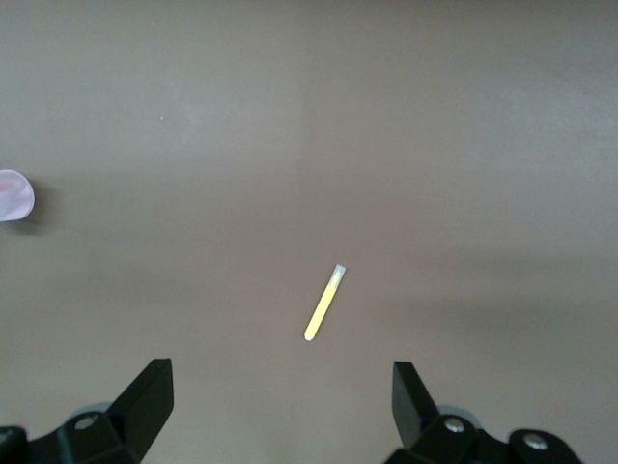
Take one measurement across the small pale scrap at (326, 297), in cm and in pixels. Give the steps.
Real size ≈ 13.5 cm
Edges: (307, 340), (342, 265)
Size in pixels = √((342 - 307)² + (340 - 265)²) = 83 px
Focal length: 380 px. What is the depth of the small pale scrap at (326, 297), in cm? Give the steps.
Distance = focal length · real size / size in pixels = 380 · 13.5 / 83 = 61.8 cm
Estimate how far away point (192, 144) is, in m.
0.568
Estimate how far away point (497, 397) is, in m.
0.592
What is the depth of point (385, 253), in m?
0.570
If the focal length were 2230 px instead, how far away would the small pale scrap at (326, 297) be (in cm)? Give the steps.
Distance = focal length · real size / size in pixels = 2230 · 13.5 / 83 = 362.7 cm
